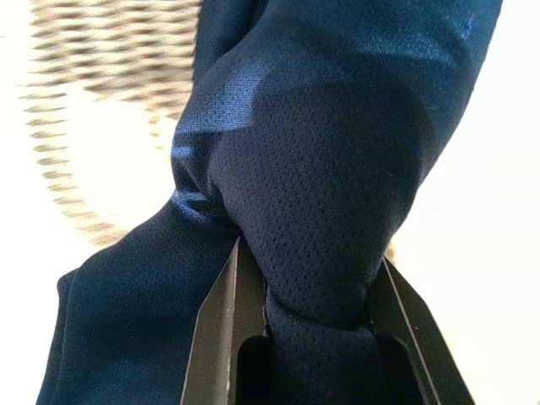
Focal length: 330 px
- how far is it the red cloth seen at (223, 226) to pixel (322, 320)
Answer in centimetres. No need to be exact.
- red cloth not visible
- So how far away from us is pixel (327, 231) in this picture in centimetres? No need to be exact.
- 8 cm
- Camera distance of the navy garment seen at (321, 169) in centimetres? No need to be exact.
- 8 cm
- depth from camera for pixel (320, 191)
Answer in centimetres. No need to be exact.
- 8 cm
